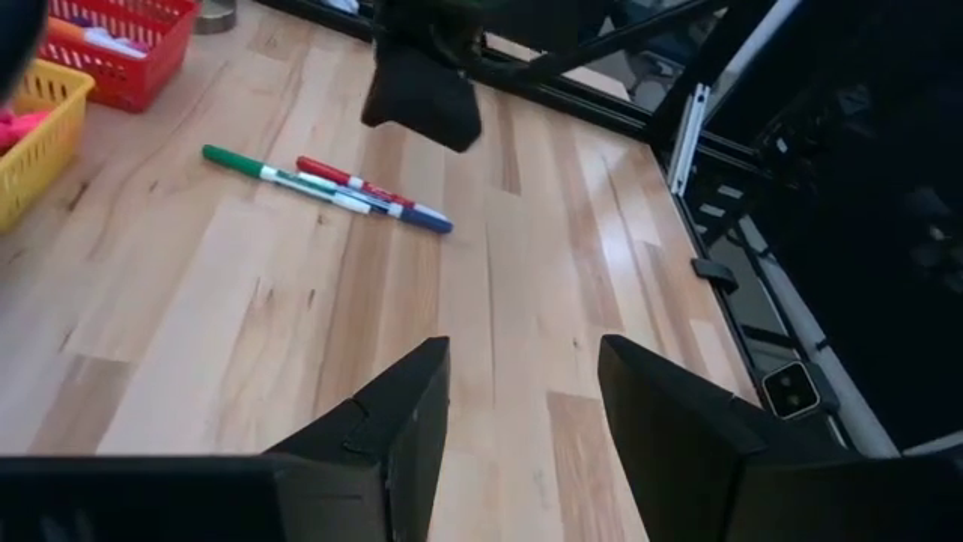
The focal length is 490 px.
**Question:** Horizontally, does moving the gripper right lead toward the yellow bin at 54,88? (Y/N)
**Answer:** N

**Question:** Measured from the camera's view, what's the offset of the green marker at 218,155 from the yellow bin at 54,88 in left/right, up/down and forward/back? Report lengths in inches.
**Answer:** right 3 inches, down 1 inch and forward 3 inches

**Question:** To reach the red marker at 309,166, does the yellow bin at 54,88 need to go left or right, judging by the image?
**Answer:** right

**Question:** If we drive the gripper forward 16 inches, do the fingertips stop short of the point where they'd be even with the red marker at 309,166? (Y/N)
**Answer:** N

